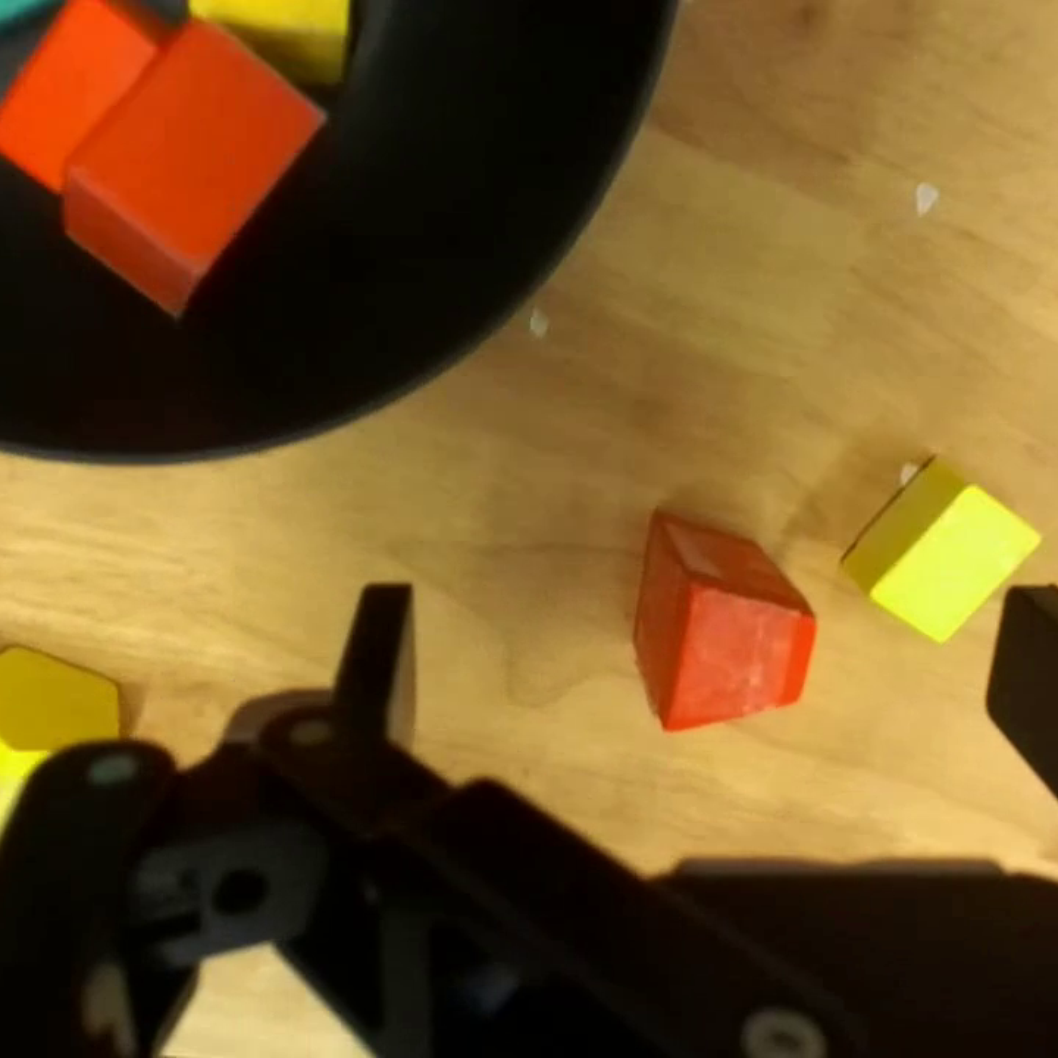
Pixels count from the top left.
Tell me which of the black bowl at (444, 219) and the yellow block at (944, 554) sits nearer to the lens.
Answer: The black bowl is nearer.
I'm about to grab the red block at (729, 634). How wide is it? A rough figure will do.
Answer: 5 cm
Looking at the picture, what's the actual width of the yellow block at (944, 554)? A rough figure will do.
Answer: I'd put it at 3 cm.
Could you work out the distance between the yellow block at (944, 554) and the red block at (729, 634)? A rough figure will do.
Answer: Around 6 cm, point to point.
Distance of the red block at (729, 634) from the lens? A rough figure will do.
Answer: I'd say 24 cm.
